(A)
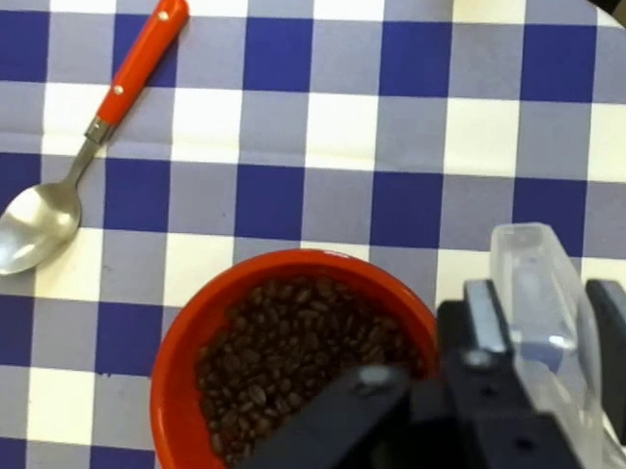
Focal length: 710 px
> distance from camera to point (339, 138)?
Roughly 426 millimetres from the viewpoint.
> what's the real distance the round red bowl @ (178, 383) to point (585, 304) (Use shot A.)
I get 278 millimetres.
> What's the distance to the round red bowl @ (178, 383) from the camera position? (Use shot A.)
Looks like 397 millimetres.
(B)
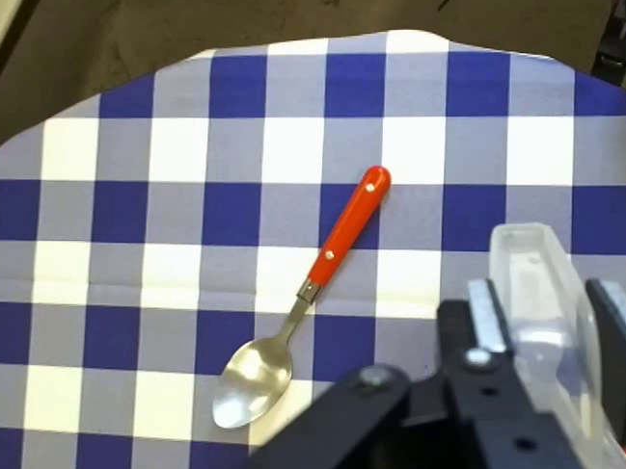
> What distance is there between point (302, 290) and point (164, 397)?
Looks like 126 millimetres.
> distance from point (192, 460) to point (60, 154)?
roughly 244 millimetres
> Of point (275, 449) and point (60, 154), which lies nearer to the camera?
Point (275, 449) sits closer.
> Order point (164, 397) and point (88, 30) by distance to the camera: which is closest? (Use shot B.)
Point (164, 397) is in front.
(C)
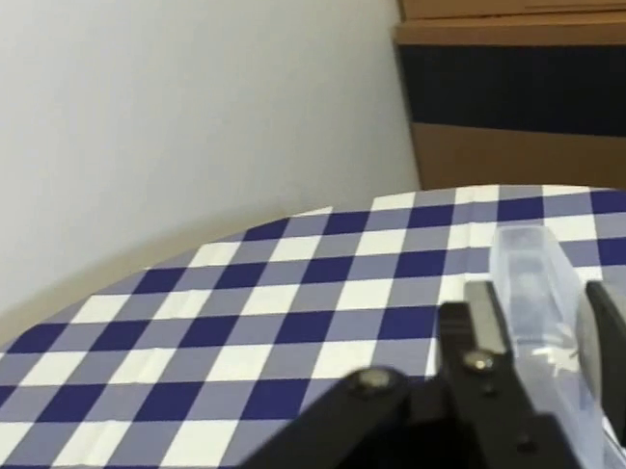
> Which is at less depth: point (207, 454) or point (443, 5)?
That's point (207, 454).
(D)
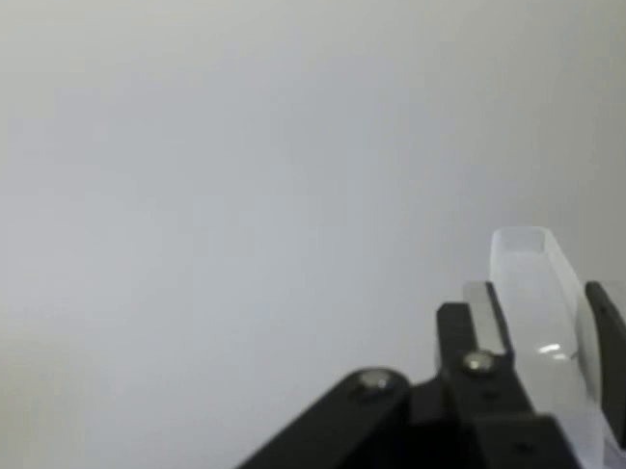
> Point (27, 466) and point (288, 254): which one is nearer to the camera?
Point (27, 466), it seems.
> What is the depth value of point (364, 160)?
It's 853 millimetres away.
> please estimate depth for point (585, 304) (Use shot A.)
It's 164 millimetres away.
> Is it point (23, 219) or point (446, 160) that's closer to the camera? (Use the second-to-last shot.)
Point (23, 219) is in front.
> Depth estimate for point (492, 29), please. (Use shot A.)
407 millimetres or so.
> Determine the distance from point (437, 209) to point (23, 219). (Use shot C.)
~426 millimetres
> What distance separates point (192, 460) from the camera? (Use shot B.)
499 millimetres.
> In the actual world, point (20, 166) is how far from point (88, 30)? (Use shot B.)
Somewhere around 988 millimetres.
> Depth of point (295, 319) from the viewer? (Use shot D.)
Estimated at 821 millimetres.
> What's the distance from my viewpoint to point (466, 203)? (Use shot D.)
The camera is 929 millimetres from point (466, 203).
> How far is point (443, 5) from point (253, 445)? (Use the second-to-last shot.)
I'd say 992 millimetres.
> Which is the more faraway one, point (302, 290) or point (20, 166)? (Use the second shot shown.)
Point (20, 166) is the farther one.
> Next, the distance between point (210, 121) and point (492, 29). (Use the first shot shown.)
That's roughly 179 millimetres.
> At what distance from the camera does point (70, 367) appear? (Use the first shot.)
It's 465 millimetres away.
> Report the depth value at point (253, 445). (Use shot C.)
Approximately 520 millimetres.
